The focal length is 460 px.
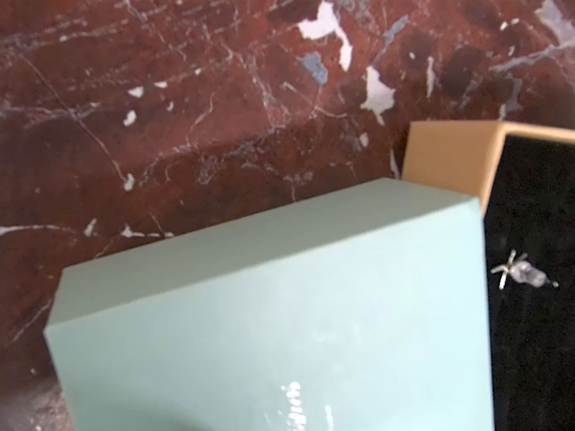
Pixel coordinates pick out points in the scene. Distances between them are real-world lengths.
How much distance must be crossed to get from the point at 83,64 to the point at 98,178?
0.025m

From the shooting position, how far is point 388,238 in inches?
3.82

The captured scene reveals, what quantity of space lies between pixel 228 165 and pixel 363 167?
3.9 cm

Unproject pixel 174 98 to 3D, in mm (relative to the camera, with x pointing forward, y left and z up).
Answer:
(111, 29, 27)

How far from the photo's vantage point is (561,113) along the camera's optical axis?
157 mm

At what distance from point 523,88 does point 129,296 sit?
0.423 feet

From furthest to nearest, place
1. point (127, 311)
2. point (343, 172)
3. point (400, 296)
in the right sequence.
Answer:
point (343, 172) > point (400, 296) > point (127, 311)

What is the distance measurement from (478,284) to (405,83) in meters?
0.056

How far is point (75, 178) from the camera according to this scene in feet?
0.344

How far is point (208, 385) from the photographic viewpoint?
0.088 metres

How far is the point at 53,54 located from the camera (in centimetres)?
9.9

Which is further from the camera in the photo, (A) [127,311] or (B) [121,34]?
(B) [121,34]

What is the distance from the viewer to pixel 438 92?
0.139 m

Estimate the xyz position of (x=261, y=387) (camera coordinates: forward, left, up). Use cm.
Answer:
(9.3, 0.6, -3.3)

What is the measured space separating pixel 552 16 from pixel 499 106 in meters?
0.028

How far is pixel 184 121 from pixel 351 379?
69 mm

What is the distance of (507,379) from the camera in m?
0.146

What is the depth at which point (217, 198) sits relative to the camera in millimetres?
120

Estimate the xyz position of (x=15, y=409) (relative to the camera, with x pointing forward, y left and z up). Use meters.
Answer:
(0.108, 0.071, -0.048)

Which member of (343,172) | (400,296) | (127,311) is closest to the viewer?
(127,311)

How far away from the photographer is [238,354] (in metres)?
0.089

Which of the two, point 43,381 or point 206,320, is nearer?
point 206,320

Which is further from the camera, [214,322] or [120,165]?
[120,165]
